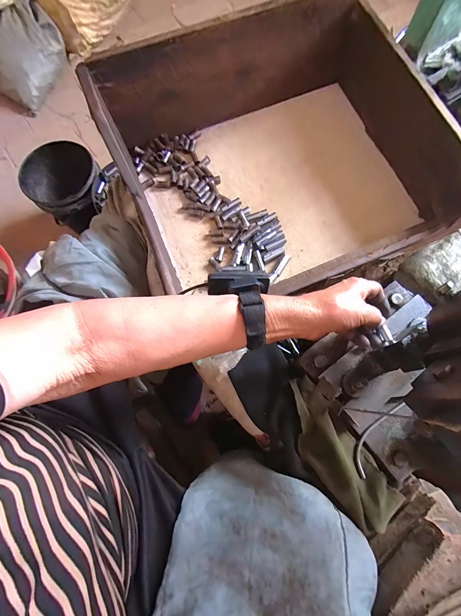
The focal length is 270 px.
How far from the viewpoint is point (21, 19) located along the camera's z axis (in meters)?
1.27

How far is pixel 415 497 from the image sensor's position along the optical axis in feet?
1.36

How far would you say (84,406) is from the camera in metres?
0.39

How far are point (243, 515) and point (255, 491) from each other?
1.35 inches

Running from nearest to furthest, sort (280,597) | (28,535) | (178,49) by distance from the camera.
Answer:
(28,535), (280,597), (178,49)

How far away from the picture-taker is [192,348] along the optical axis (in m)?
0.26

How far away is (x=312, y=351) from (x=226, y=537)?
27.0cm

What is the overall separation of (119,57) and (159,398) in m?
0.79

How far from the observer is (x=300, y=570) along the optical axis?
25.8cm

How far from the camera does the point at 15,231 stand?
106.2 centimetres

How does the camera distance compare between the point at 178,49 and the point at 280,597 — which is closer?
the point at 280,597

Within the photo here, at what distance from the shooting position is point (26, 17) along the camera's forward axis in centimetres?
123.7

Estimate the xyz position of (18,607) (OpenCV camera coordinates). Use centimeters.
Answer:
(-13.6, 19.7, 16.2)

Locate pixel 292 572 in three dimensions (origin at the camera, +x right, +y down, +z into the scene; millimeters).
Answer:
(73, 312, 260)

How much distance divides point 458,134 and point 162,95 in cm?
44.8

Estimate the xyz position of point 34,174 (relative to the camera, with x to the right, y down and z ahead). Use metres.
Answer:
(-0.551, -0.356, 0.909)

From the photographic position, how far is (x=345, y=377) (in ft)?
1.12

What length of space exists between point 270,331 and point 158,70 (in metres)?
0.45

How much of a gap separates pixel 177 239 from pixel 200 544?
1.475 ft

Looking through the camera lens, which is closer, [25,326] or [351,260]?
[25,326]

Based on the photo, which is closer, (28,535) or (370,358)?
(28,535)

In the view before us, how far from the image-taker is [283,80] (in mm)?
545

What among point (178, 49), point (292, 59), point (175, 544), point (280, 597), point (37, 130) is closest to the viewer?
point (280, 597)
